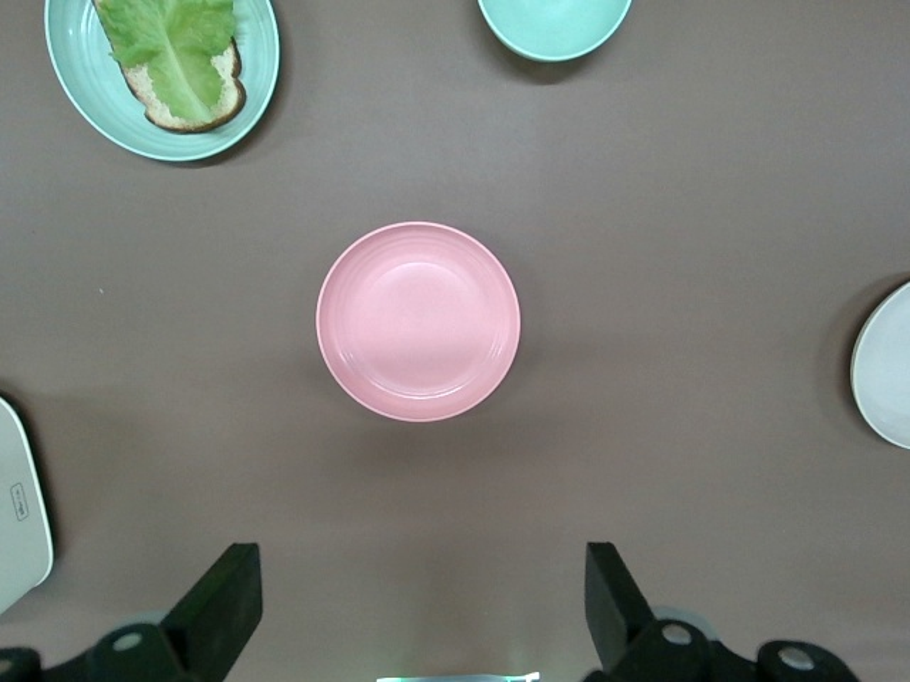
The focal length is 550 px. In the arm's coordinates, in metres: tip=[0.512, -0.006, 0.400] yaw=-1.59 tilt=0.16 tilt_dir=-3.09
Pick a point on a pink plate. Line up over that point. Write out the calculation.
Pink plate: pixel (418, 318)
Going straight down, the gripper lands at: (444, 312)
Gap right in the picture ≈ -0.026 m
Gap up in the picture ≈ -0.006 m
Picture right, in the arm's axes = (cos(yaw), sin(yaw)) = (cos(-1.59), sin(-1.59)) = (-0.019, -1.000)
Picture up, in the arm's axes = (-sin(yaw), cos(yaw)) = (1.000, -0.019)
Move = gap right × picture right + gap up × picture up = -0.026 × (-0.019, -1.000) + (-0.006) × (1.000, -0.019) = (-0.006, 0.026) m
New position = tip + move = (0.512, -0.006) + (-0.006, 0.026) = (0.506, 0.020) m
Length of the move = √((-0.006)² + 0.026²) = 0.027 m
Lined up before the move (within 0.02 m)? 0.027 ≥ 0.02, so no
